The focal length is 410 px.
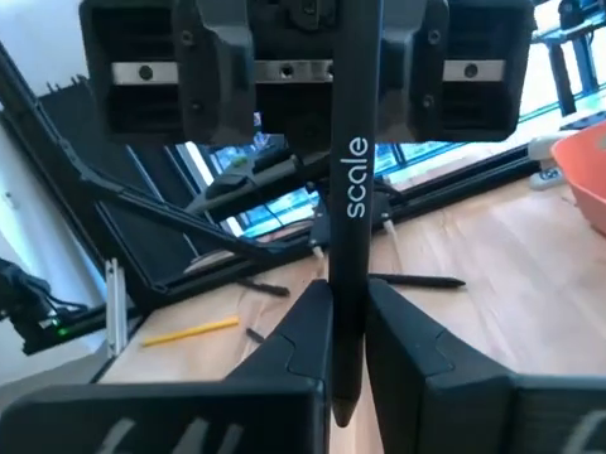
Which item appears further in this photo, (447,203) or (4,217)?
(4,217)

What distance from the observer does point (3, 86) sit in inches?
21.94

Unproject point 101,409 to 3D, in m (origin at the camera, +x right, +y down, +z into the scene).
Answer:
(-0.017, 0.016, 0.036)

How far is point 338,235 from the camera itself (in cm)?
9.3

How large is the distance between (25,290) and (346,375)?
0.817m

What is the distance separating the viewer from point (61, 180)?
0.602 m

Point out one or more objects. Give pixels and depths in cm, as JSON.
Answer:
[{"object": "black pen", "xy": [345, 273], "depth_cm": 9.5}]

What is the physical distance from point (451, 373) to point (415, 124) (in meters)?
0.099

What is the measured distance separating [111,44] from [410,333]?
128 millimetres

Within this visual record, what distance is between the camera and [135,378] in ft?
1.623

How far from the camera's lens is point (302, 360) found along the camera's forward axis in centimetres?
6.4

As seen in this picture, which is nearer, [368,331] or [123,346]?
[368,331]

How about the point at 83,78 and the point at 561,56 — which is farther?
the point at 83,78

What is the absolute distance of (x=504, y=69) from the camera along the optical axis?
140 mm

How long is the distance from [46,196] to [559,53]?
336.7 cm

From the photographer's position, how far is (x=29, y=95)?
22.45 inches

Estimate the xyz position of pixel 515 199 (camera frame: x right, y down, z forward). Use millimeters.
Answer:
(256, -33, 484)

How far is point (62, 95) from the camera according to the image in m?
2.978
